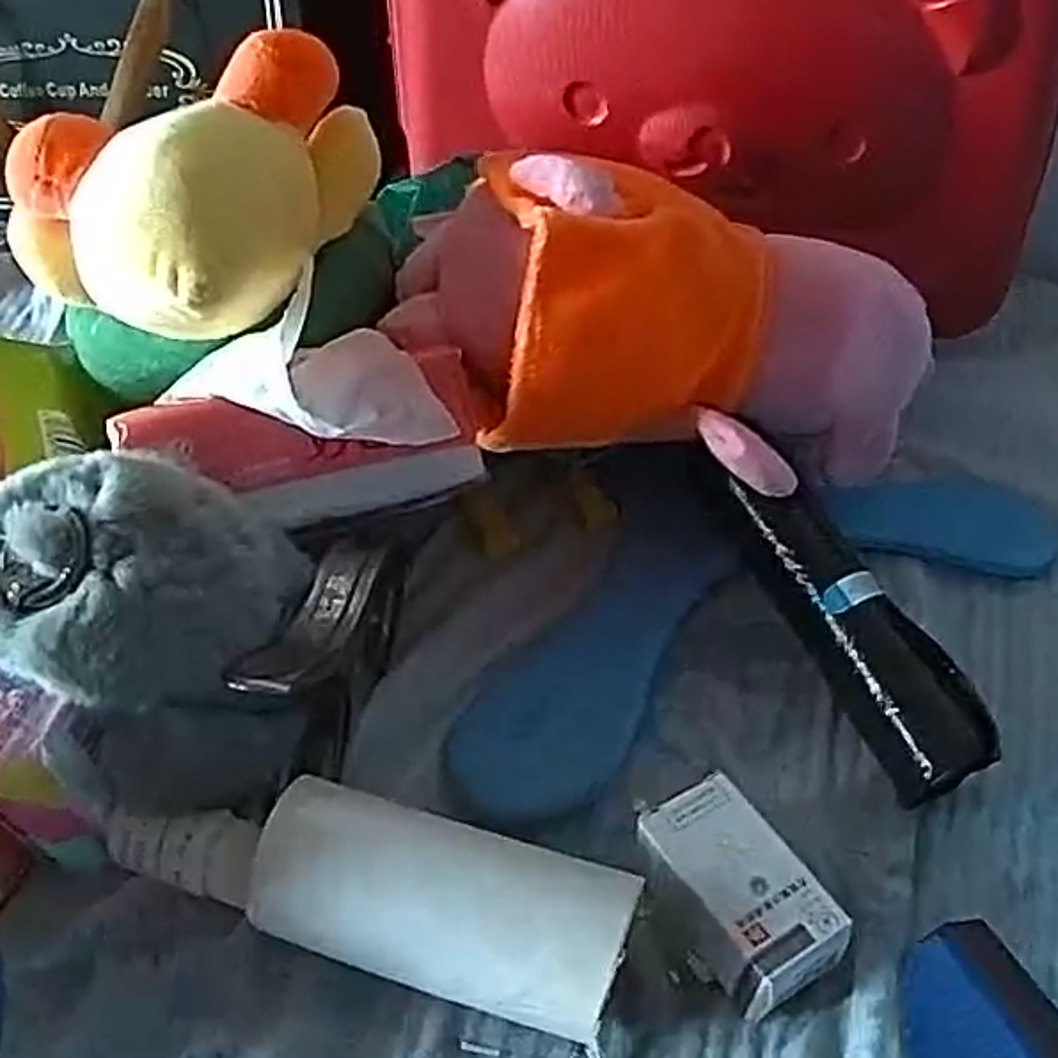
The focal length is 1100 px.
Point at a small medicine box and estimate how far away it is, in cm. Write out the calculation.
Location: (742, 893)
Edges: (676, 945), (789, 845)
Apparent size = sqrt((789 - 676)^2 + (945 - 845)^2) = 151 px
Physical size ≈ 4.1 cm
Distance from the camera = focal length * physical size / apparent size = 1100 * 4.1 / 151 = 29.9 cm
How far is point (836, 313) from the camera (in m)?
0.33
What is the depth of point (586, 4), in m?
0.37
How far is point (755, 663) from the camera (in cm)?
35.8
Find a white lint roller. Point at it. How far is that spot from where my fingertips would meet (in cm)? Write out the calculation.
Where the fingertips would meet: pixel (455, 911), depth ≈ 12.9 cm
White lint roller: pixel (450, 911), depth ≈ 26.8 cm
Ahead = object depth - fingertip depth = 26.8 - 12.9 = 13.9 cm
Right of the fingertips ≈ 0.0 cm
Down from the fingertips ≈ 3.9 cm
Total distance = sqrt(ahead^2 + right^2 + down^2) = sqrt(13.9^2 + 0.0^2 + 3.9^2) = 14.4 cm
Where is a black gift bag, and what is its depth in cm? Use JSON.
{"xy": [112, 32], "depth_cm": 47.9}
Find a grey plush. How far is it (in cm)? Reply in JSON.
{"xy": [130, 583], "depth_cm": 26.2}
